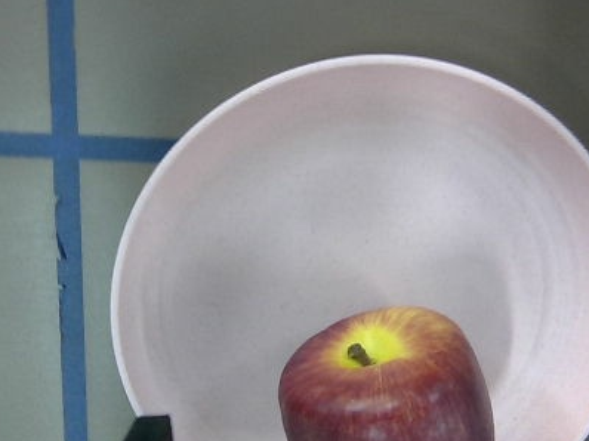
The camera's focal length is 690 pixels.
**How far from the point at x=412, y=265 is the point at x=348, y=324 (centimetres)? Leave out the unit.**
3.8

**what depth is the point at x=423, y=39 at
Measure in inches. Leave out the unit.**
10.3

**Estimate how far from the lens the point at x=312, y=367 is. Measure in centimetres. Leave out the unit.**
23.6

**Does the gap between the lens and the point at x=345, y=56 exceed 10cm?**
Yes.

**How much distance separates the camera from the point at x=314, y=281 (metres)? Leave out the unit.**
0.277

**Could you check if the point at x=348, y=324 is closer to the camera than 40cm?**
Yes.

